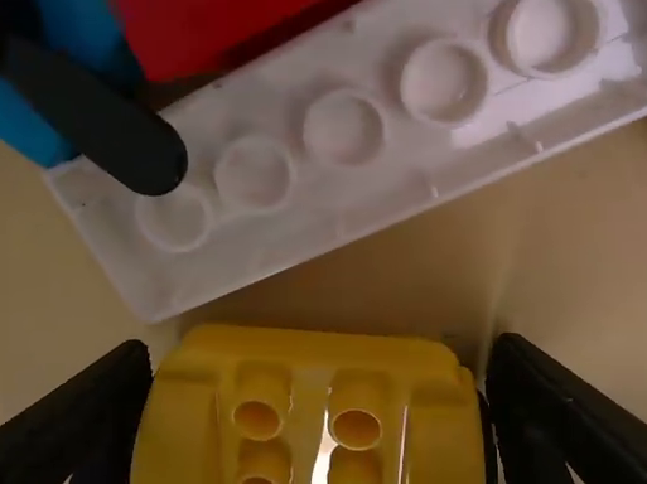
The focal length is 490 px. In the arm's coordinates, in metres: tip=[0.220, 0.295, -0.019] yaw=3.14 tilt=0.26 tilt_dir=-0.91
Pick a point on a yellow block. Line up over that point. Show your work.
Yellow block: at (307, 422)
Where the gripper would land: (321, 364)
Error right in the picture ≈ 0.000 m
Error up in the picture ≈ -0.002 m
Picture right, in the arm's axes = (cos(yaw), sin(yaw)) = (cos(3.14), sin(3.14)) = (-1.000, 0.002)
Picture up, in the arm's axes = (-sin(yaw), cos(yaw)) = (-0.002, -1.000)
Move = error right × picture right + error up × picture up = 0.000 × (-1.000, 0.002) + (-0.002) × (-0.002, -1.000) = (0.000, 0.002) m
Goal = tip + move = (0.220, 0.295) + (0.000, 0.002) = (0.220, 0.297) m
Distance to move = √(0.000² + 0.002²) = 0.002 m
Lined up to begin with (within 0.02 m)? 0.002 < 0.02, so yes
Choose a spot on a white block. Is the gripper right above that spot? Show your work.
White block: at (371, 120)
Where the gripper would land: (321, 364)
Error right in the picture ≈ 0.010 m
Error up in the picture ≈ 0.048 m
Picture right, in the arm's axes = (cos(yaw), sin(yaw)) = (cos(3.14), sin(3.14)) = (-1.000, 0.002)
Picture up, in the arm's axes = (-sin(yaw), cos(yaw)) = (-0.002, -1.000)
Move = error right × picture right + error up × picture up = 0.010 × (-1.000, 0.002) + 0.048 × (-0.002, -1.000) = (-0.010, -0.048) m
Goal = tip + move = (0.220, 0.295) + (-0.010, -0.048) = (0.210, 0.247) m
Distance to move = √((-0.010)² + (-0.048)²) = 0.049 m
Lined up (within 0.02 m)? 0.049 ≥ 0.02, so no
